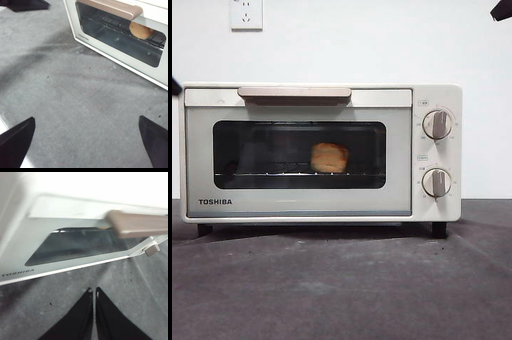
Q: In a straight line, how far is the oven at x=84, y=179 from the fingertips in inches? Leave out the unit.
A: 3.2
